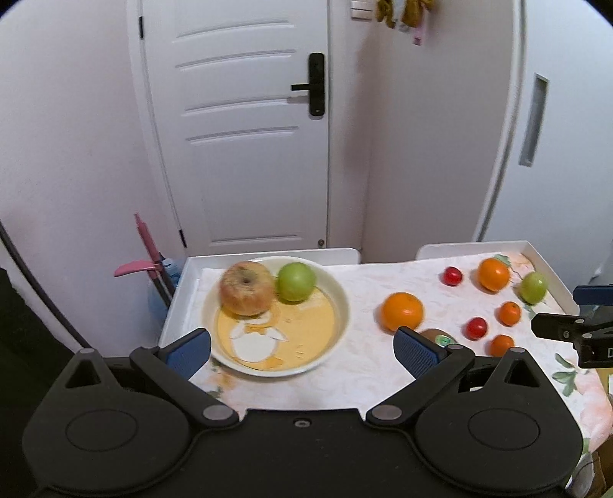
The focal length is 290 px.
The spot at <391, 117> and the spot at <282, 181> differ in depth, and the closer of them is the spot at <391, 117>.
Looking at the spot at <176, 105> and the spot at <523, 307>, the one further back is the spot at <176, 105>.
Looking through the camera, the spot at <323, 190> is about 51 inches away.
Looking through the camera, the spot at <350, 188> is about 51 inches away.
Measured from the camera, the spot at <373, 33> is 32 inches away.
